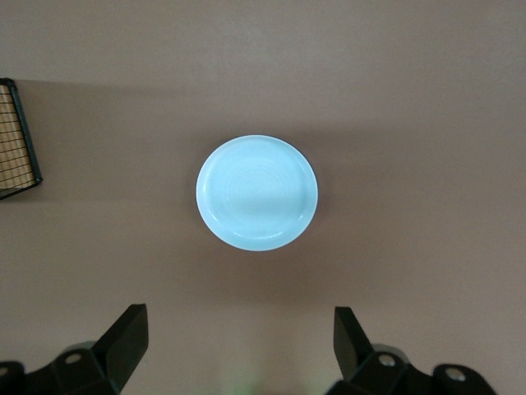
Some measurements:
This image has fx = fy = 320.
Question: Move the jaws to point at the plate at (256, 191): how far each way?
Answer: 0.001 m right, 0.032 m up

Question: Find the depth of the plate.
Answer: 0.499 m

